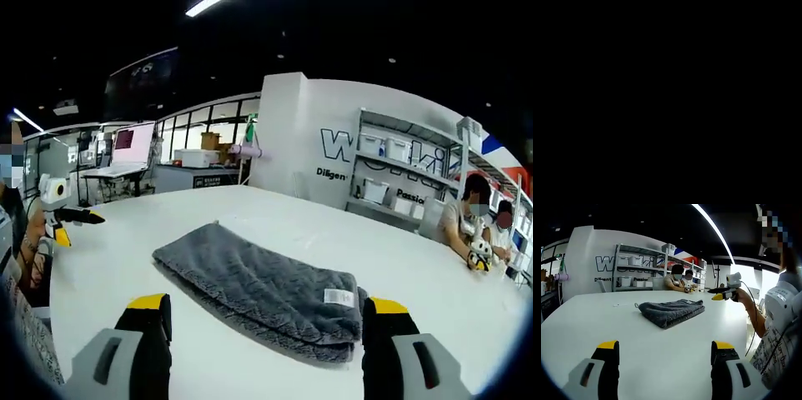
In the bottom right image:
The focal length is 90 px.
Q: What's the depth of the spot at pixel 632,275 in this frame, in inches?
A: I'd estimate 102.6 in.
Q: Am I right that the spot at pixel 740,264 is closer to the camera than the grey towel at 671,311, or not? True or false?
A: False
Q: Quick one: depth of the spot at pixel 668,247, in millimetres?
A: Approximately 2716 mm.
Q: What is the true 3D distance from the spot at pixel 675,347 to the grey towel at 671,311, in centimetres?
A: ~15.7 cm
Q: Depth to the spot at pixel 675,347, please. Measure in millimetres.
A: Maybe 193 mm.
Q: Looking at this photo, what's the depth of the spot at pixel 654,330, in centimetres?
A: Close to 25.8 cm.
